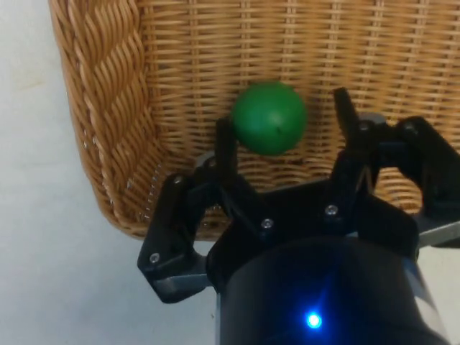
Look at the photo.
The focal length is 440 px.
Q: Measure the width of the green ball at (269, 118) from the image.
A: Roughly 0.040 m.
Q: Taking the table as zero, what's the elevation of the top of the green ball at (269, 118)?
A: It reaches 0.069 m.
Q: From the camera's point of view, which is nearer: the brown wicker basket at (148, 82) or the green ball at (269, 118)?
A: Should be the green ball.
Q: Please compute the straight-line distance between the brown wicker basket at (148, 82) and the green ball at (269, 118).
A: Straight line: 0.086 m.
